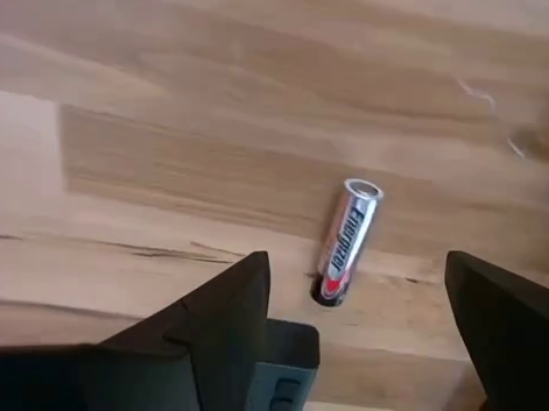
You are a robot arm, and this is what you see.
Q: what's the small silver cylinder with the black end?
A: an energizer battery
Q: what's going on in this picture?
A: a single energizer battery is lying on a wooden surface, with the dark jaws of a gripper on either side at the bottom of the view.
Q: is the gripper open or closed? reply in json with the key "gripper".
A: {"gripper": "open"}
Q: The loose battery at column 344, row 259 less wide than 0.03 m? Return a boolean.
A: true
